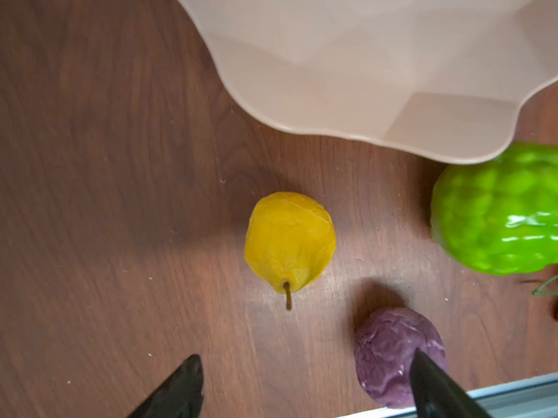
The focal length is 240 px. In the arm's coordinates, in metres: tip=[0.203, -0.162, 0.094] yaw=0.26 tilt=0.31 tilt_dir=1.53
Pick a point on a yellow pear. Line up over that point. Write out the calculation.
Yellow pear: at (289, 241)
Where the gripper would land: (295, 276)
Offset right in the picture ≈ -0.005 m
Offset up in the picture ≈ 0.038 m
Picture right, in the arm's axes = (cos(yaw), sin(yaw)) = (cos(0.26), sin(0.26)) = (0.966, 0.257)
Picture up, in the arm's axes = (-sin(yaw), cos(yaw)) = (-0.257, 0.966)
Move = offset right · picture right + offset up · picture up = -0.005 · (0.966, 0.257) + 0.038 · (-0.257, 0.966) = (-0.015, 0.035) m
Target = tip + move = (0.203, -0.162) + (-0.015, 0.035) = (0.188, -0.127) m
Distance to move = √((-0.015)² + 0.035²) = 0.038 m
Already lined up (within 0.02 m)? 0.038 ≥ 0.02, so no
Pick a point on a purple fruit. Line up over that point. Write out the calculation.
Purple fruit: at (387, 353)
Where the gripper would land: (295, 276)
Offset right in the picture ≈ 0.054 m
Offset up in the picture ≈ -0.033 m
Picture right, in the arm's axes = (cos(yaw), sin(yaw)) = (cos(0.26), sin(0.26)) = (0.966, 0.257)
Picture up, in the arm's axes = (-sin(yaw), cos(yaw)) = (-0.257, 0.966)
Move = offset right · picture right + offset up · picture up = 0.054 · (0.966, 0.257) + (-0.033) · (-0.257, 0.966) = (0.061, -0.018) m
Target = tip + move = (0.203, -0.162) + (0.061, -0.018) = (0.264, -0.180) m
Distance to move = √(0.061² + (-0.018)²) = 0.064 m
Already lined up (within 0.02 m)? 0.064 ≥ 0.02, so no
